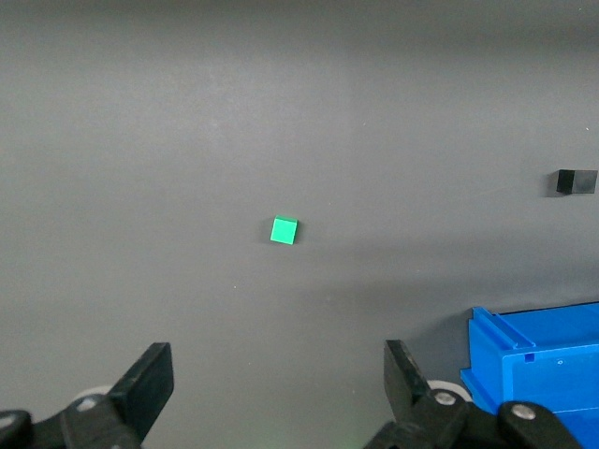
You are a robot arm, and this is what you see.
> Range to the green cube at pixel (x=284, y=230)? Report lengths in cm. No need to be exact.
59 centimeters from the camera.
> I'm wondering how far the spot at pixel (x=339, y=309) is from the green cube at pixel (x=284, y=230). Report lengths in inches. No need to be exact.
It comes to 7 inches.
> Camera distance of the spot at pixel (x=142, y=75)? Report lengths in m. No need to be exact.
Maybe 0.55 meters.
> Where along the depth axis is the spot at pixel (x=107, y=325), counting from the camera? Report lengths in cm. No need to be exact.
The depth is 63 centimeters.
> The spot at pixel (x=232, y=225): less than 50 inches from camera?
Yes.
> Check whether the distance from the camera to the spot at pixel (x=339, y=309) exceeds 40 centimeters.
Yes.
